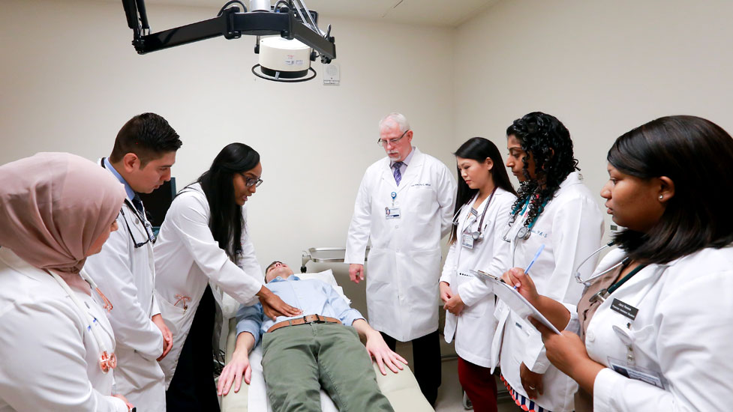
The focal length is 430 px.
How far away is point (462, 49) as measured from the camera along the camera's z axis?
3523 millimetres

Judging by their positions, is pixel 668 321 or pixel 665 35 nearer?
pixel 668 321

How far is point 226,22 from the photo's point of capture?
1056mm

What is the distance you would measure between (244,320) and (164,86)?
1.95 meters

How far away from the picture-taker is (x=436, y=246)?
2537 millimetres

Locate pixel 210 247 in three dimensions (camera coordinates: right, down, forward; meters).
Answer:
(-0.66, 0.18, 1.80)

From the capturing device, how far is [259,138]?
10.7 feet

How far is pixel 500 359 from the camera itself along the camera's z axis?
1778 mm

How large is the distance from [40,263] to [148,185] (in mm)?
742

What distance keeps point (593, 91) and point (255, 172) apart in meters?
1.82

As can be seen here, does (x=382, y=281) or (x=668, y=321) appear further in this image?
(x=382, y=281)

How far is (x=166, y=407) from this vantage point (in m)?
1.92

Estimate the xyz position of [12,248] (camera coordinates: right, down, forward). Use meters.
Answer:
(-0.65, 0.08, 0.79)

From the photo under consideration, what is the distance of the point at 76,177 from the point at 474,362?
174cm

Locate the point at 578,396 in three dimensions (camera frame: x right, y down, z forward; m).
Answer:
(0.53, 0.47, 1.06)

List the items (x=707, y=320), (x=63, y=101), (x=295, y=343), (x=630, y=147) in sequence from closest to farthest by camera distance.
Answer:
(x=707, y=320), (x=630, y=147), (x=295, y=343), (x=63, y=101)

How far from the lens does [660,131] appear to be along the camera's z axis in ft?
2.78

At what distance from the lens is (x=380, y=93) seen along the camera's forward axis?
349cm

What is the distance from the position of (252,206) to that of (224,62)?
3.56 feet

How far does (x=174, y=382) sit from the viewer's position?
191 centimetres

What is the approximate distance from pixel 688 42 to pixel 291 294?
2.14 metres

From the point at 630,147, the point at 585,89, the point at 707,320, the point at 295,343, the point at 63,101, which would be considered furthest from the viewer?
the point at 63,101
